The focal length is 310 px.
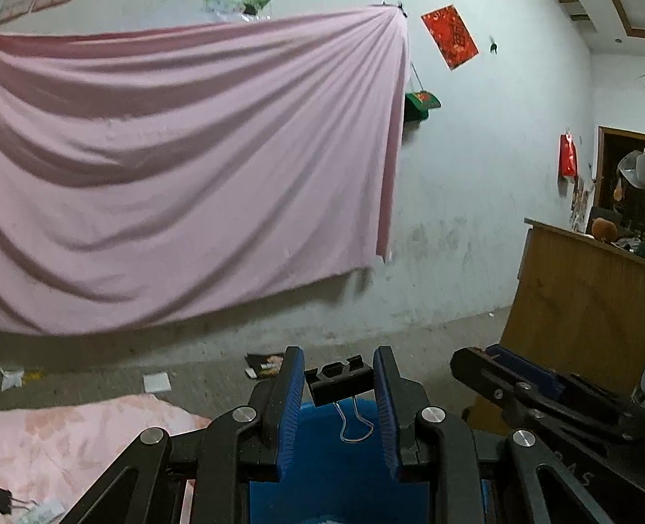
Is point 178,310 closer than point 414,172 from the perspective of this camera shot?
Yes

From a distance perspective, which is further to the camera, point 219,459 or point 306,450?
point 306,450

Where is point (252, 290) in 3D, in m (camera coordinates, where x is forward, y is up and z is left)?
(1.026, -0.094, 0.237)

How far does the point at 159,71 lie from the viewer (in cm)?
71.3

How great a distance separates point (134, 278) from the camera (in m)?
0.828

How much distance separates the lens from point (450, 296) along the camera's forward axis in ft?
5.381

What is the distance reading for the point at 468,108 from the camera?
52.29 inches

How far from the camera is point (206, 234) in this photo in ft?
3.019

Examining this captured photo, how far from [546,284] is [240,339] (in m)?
1.049

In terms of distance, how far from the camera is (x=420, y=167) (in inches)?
50.91

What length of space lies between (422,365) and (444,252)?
1.959 ft

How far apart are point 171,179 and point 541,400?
3.224ft

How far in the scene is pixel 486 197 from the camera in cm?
155.5

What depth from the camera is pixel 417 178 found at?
1304mm

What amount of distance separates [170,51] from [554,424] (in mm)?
1098

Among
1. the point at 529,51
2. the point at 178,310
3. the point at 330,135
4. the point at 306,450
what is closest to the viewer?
the point at 306,450

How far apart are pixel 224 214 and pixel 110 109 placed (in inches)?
20.52

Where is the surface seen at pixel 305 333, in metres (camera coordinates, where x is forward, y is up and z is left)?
(1.280, -0.300, 0.074)

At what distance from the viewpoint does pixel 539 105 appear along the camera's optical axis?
1618 millimetres

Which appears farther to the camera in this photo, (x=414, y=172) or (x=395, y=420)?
(x=414, y=172)

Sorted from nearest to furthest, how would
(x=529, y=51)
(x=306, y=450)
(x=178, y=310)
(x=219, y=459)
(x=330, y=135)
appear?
1. (x=219, y=459)
2. (x=306, y=450)
3. (x=178, y=310)
4. (x=330, y=135)
5. (x=529, y=51)

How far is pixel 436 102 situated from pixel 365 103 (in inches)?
12.91

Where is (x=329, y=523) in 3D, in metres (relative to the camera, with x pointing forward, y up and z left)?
(0.374, -0.430, -0.007)
